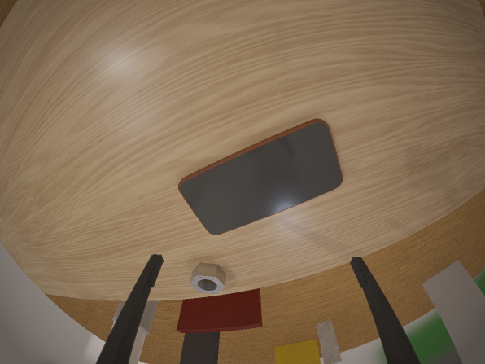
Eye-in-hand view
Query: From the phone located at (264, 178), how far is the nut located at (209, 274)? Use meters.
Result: about 0.132 m
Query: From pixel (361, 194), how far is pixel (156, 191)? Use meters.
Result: about 0.210 m
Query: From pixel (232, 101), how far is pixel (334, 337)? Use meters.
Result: about 2.469 m
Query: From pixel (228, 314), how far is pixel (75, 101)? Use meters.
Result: about 1.461 m
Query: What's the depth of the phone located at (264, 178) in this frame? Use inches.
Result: about 6.8 in
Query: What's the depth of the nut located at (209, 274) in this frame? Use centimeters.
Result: about 21.8 cm
